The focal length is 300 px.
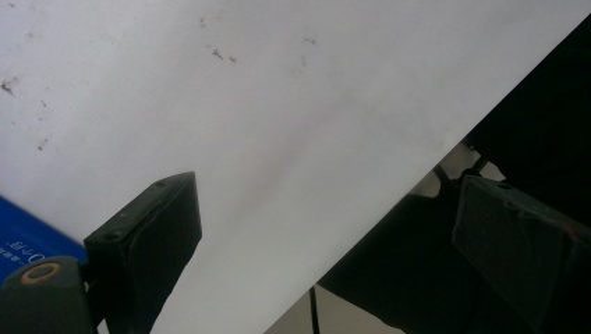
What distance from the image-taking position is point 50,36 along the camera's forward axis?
0.628ft

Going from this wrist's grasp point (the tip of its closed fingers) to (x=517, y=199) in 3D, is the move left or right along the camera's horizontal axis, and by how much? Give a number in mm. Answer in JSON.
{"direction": "right", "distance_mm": 47}

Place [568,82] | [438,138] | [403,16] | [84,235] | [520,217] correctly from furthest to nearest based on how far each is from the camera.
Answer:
[568,82], [84,235], [438,138], [403,16], [520,217]

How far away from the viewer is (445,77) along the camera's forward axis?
19.8cm

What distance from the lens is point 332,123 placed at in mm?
206

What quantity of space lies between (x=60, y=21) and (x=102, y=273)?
20.2cm

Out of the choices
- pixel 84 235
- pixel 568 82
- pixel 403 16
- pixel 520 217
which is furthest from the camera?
pixel 568 82

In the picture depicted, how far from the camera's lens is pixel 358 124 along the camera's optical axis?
206mm

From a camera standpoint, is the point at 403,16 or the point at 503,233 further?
the point at 403,16

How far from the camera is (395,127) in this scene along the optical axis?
8.14 inches

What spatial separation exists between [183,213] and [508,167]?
32.9 centimetres

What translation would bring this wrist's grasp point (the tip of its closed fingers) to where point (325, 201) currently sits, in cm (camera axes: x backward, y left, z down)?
(-10.8, -1.2, 1.7)

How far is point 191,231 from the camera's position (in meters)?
0.095

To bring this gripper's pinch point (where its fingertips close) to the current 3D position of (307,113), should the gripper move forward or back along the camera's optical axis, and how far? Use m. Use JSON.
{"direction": "forward", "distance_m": 0.091}

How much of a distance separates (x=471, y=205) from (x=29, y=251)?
263mm

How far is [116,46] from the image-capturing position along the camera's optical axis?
0.193m

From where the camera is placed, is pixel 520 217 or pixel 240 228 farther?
pixel 240 228

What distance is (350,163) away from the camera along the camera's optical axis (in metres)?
0.214

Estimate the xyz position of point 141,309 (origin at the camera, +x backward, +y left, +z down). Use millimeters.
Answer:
(-66, 34, 31)

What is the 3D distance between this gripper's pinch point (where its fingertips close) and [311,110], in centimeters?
10.1

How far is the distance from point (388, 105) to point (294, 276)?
14.8cm

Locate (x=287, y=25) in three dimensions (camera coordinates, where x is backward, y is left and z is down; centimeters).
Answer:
(-18.9, 0.5, -8.9)

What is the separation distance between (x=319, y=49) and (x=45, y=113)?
0.627 ft

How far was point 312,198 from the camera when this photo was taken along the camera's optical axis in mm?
221

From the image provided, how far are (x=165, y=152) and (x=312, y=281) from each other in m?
0.150

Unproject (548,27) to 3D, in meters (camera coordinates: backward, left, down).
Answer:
(-0.189, -0.159, -0.088)

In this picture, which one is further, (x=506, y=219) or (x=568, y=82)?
(x=568, y=82)
